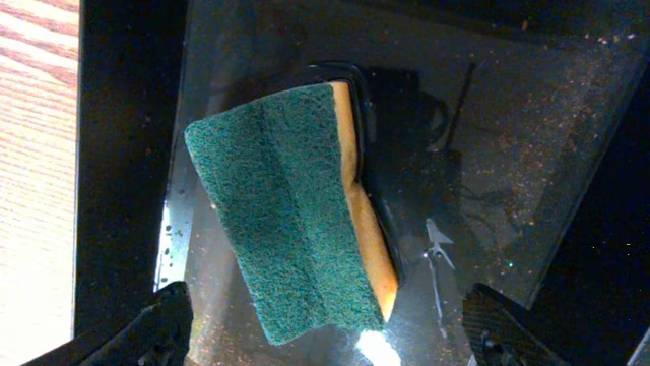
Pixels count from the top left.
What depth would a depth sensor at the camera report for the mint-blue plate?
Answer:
not in frame
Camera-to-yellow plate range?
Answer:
not in view
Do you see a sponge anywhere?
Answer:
yes
